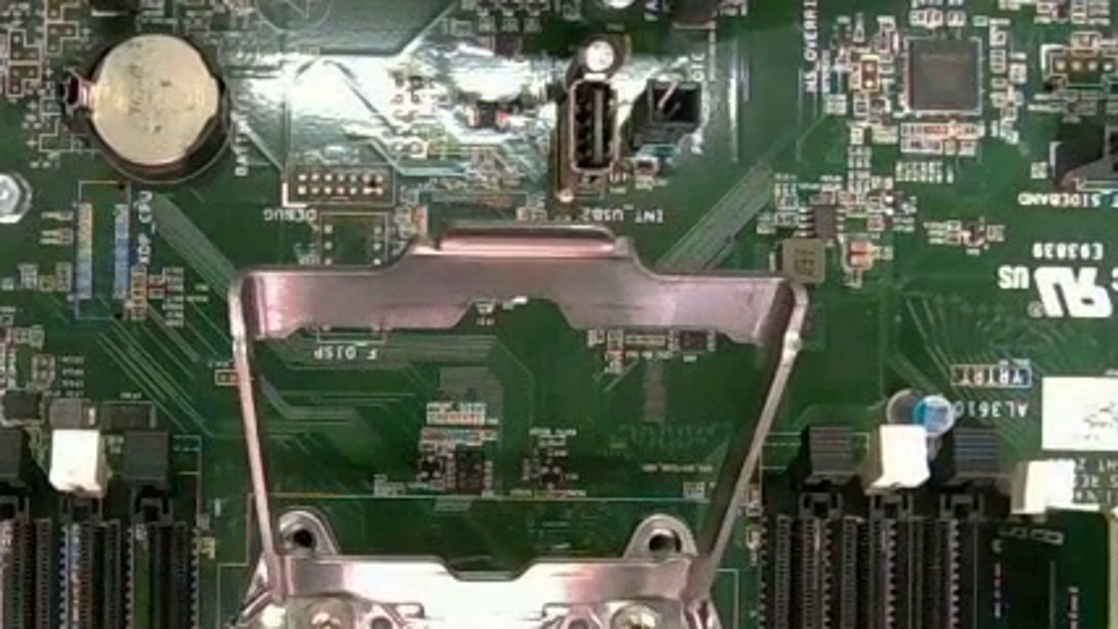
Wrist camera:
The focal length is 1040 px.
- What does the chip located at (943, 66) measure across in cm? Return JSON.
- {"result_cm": 1.2}
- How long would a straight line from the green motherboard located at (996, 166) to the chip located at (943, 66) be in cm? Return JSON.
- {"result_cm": 1.8}
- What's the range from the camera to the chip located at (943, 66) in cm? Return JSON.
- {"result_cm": 16.2}
